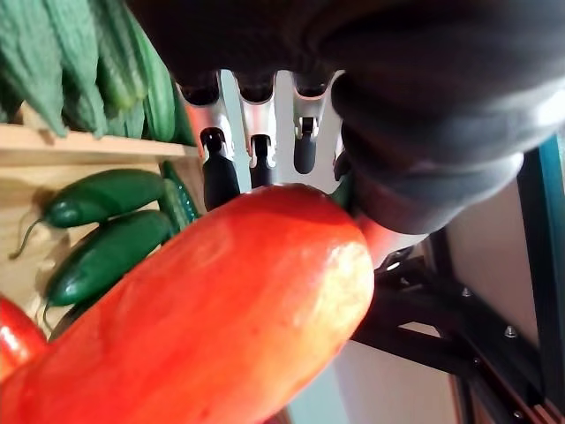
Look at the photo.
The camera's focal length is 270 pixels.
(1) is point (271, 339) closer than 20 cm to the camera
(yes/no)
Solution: Yes
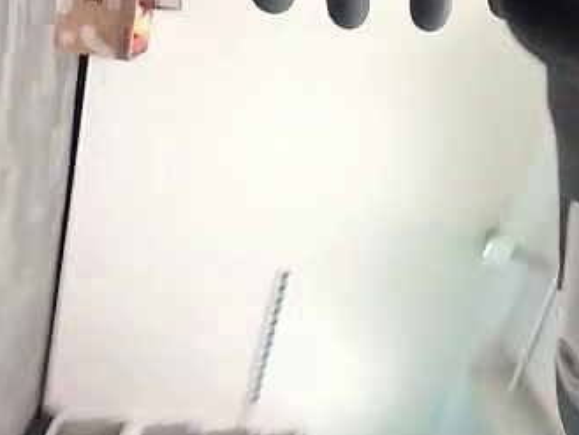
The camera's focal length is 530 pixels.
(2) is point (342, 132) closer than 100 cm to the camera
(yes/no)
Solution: No
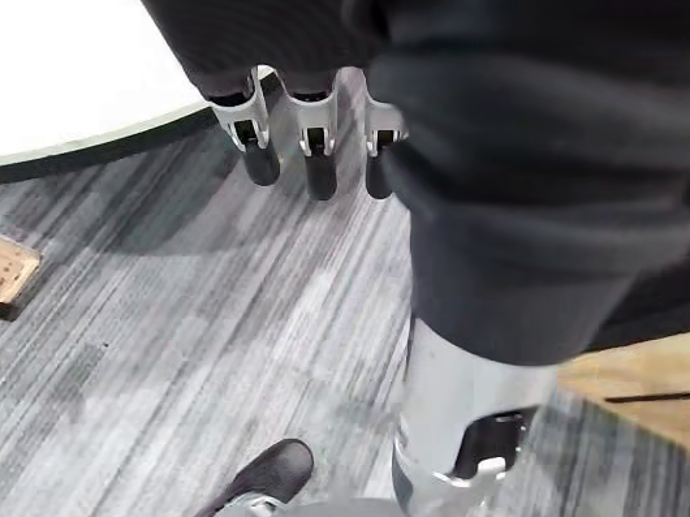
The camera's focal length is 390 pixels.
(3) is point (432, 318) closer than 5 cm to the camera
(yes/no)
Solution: No
